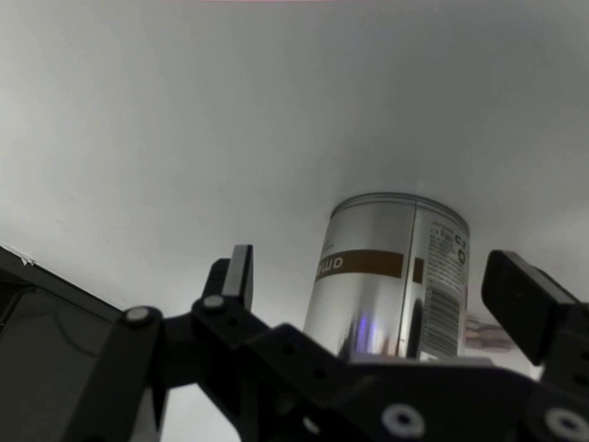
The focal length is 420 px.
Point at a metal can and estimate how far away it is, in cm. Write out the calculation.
Pixel: (389, 289)
Edge pixels: (316, 272), (467, 286)
Apparent size = sqrt((467 - 316)^2 + (286 - 272)^2) = 152 px
Physical size ≈ 6.8 cm
Distance = focal length * physical size / apparent size = 420 * 6.8 / 152 = 18.8 cm
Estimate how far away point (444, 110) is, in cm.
15.1
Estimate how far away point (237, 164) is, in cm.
21.7
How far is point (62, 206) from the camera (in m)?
0.34
